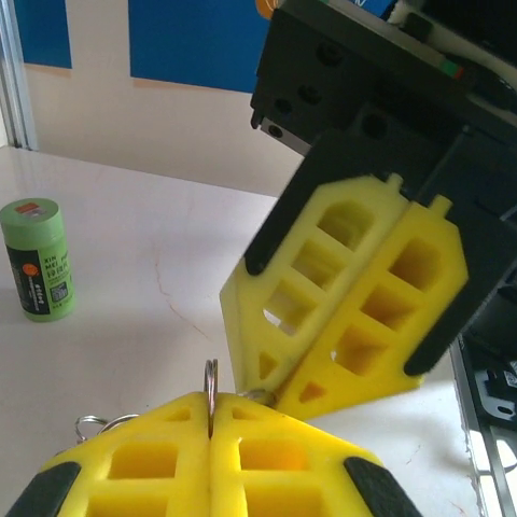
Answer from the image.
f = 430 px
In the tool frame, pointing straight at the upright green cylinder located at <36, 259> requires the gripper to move down.
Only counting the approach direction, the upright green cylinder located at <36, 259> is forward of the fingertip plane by 10 in.
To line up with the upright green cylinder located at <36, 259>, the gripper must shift left.
